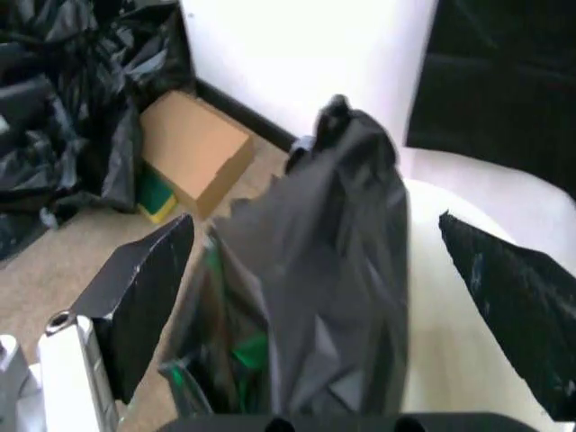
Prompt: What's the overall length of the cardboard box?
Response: 11 in.

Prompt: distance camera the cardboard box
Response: 27 in.

